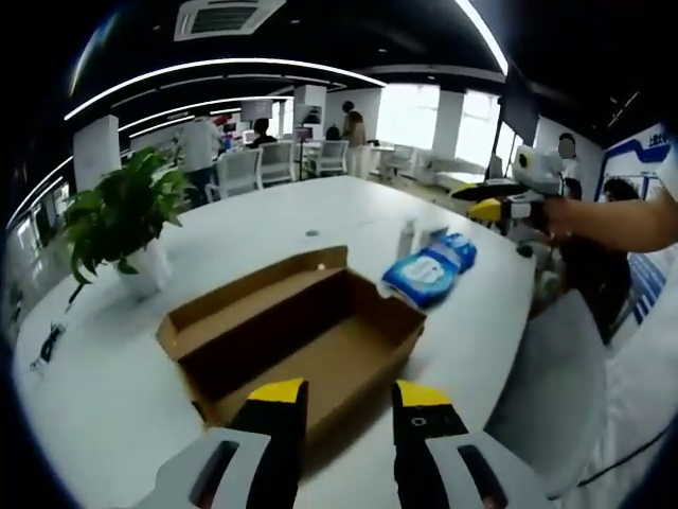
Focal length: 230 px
What is the direct line distance between the blue soft pack at [430, 269] and the white table at [318, 213] (mm)? 474 millimeters.
the brown cardboard shoe box at [303, 340] vs the blue soft pack at [430, 269], which is further away The blue soft pack.
How far into the scene is the spot at [461, 325], counting from the camera (mm)? 402 millimeters.
Q: distance between the brown cardboard shoe box at [303, 340] and the spot at [278, 370] (mm)? 67 millimeters.
The white table at [318, 213] nearer to the lens than the spot at [519, 339]? (yes/no) No.
What is the depth value of the spot at [270, 308] (mm)? 282 millimeters.
Given 100 millimeters, is the spot at [362, 467] nearer the camera than that? (yes/no) No.
what depth is the spot at [489, 323] at
Answer in mm. 407 millimeters.
